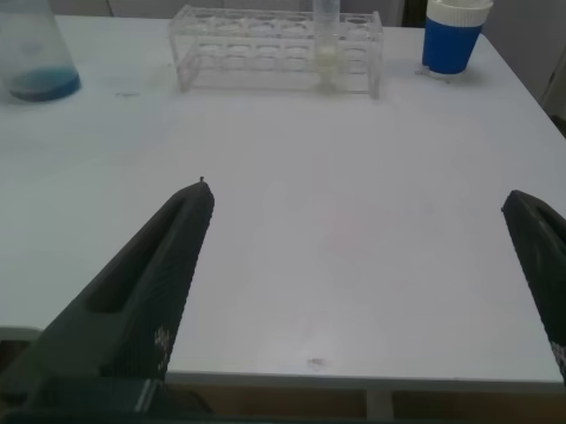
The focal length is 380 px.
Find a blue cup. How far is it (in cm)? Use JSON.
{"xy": [455, 17], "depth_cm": 44.6}
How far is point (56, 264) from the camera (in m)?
0.275
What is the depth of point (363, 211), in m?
0.323
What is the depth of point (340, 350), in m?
0.234
